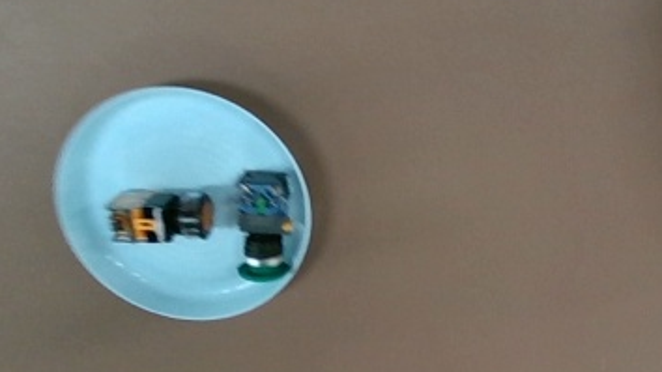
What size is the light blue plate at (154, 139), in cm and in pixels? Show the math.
Physical size ~ 18.9 cm
Opposite edges: (55, 203), (309, 203)
Apparent size = 309 - 55 = 254 px
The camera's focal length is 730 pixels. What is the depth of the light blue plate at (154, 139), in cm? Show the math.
Distance from the camera = focal length * physical size / apparent size = 730 * 18.9 / 254 = 54.3 cm
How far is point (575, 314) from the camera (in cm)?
59.9
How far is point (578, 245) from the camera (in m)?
0.57
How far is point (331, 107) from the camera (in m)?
0.53
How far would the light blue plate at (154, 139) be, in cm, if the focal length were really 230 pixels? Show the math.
Distance from the camera = focal length * physical size / apparent size = 230 * 18.9 / 254 = 17.1 cm
